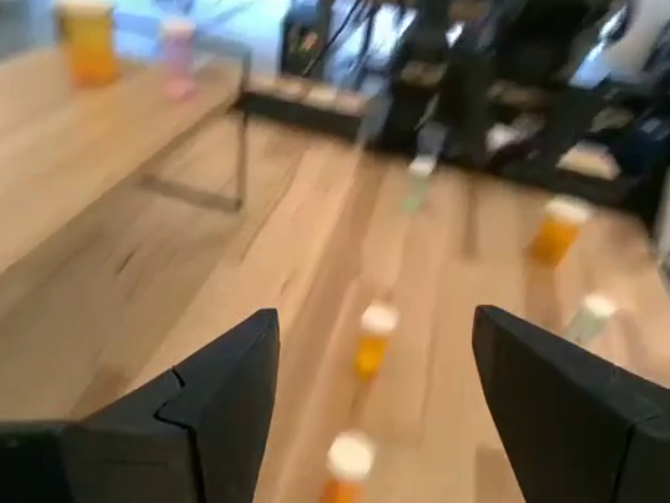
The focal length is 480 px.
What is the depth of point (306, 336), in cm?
42.6
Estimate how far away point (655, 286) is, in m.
0.57
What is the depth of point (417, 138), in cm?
71.4
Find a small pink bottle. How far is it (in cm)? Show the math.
Pixel: (176, 27)
Edge pixels: (178, 19), (178, 98)
Size in the image = 98 - 19 = 79 px
True size: about 6.4 cm
Depth = focal length * true size / size in the image = 480 * 6.4 / 79 = 38.9 cm
